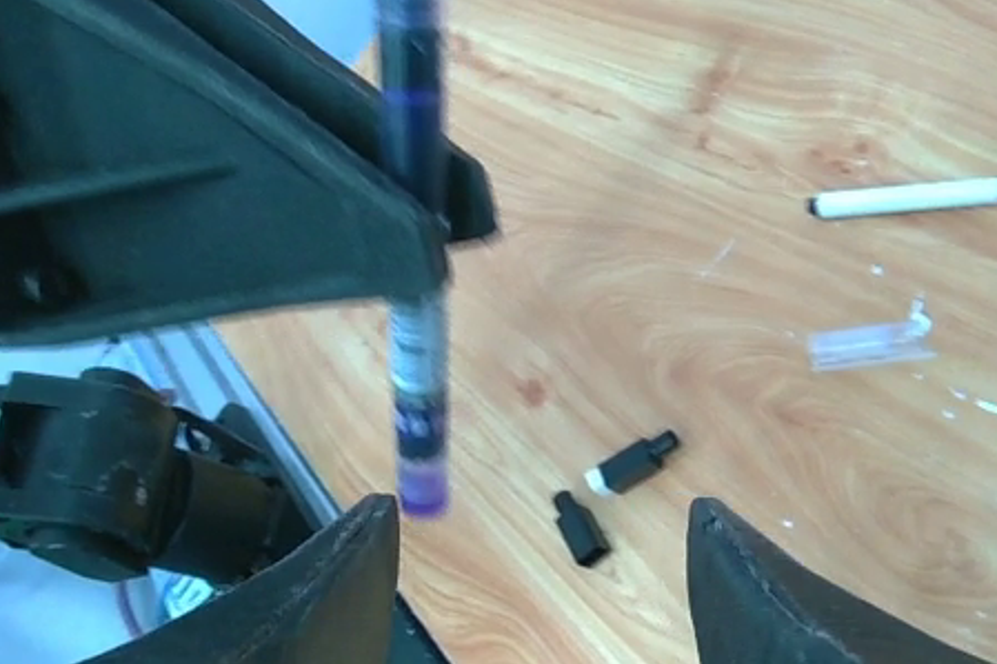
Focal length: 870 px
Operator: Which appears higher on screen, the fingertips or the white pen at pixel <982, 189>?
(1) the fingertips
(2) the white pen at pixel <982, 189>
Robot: 2
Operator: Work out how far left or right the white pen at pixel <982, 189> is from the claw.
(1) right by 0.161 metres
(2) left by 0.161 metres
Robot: 1
